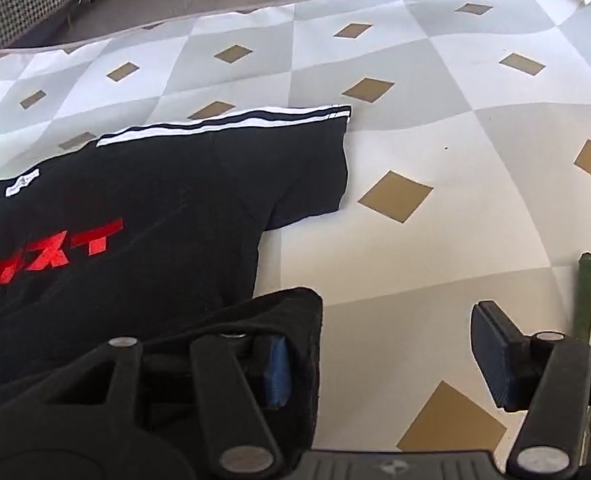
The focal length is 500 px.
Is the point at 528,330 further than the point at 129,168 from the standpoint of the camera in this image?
No

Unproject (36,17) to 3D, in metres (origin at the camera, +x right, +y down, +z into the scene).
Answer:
(-0.931, -0.721, 1.461)

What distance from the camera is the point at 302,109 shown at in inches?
18.72

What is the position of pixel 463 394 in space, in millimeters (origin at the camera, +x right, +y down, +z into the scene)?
(82, 80, 237)

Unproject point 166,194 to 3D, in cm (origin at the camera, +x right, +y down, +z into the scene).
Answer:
(-10.1, -3.4, 38.3)

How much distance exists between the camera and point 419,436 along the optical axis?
0.226m

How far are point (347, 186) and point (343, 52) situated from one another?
0.928 ft

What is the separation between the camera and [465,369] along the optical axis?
0.806ft

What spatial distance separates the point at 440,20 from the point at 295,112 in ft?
0.925

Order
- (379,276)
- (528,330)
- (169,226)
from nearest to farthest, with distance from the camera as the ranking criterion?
(528,330) → (379,276) → (169,226)

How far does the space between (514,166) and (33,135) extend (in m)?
0.576

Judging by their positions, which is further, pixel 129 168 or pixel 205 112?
pixel 205 112

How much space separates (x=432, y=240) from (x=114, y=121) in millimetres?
422

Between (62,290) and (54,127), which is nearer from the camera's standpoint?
(62,290)

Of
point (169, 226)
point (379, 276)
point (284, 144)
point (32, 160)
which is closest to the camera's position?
point (379, 276)

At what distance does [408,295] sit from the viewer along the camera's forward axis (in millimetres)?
287

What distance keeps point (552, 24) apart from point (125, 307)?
1.875 ft

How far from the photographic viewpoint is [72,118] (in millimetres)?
603

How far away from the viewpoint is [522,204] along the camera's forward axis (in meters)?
0.319

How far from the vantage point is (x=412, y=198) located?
1.144 feet

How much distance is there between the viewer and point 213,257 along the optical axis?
0.325 meters

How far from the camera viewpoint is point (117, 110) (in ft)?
1.923

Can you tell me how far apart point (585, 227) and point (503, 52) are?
0.926ft
